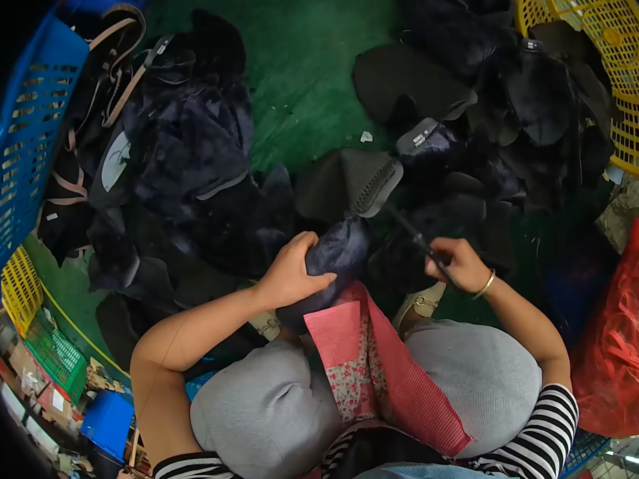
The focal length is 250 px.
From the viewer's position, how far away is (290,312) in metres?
0.357

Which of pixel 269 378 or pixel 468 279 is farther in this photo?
pixel 468 279

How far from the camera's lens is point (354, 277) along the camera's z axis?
15.93 inches

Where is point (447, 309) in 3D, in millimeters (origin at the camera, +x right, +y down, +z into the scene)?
(379, 210, 644)

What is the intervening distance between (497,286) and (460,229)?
0.232 meters

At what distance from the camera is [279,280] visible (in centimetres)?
29.5

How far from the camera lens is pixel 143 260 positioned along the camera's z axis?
498 mm

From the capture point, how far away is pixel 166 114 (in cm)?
29.8

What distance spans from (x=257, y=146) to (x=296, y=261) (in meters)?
0.252

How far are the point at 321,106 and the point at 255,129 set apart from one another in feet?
0.416

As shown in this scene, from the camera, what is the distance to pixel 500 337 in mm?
189

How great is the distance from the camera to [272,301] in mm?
288

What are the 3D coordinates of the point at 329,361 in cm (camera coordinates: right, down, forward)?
(1.0, 16.0, 29.6)

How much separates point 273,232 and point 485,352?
13.80 inches

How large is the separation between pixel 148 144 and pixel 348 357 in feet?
1.400

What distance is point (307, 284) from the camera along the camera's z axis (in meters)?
0.302

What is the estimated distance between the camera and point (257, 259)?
42.6cm

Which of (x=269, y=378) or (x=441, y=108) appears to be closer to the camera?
(x=269, y=378)

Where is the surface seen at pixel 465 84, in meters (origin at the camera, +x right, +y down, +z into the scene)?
(0.228, -0.257, 0.289)

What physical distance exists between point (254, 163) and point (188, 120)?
0.172 meters
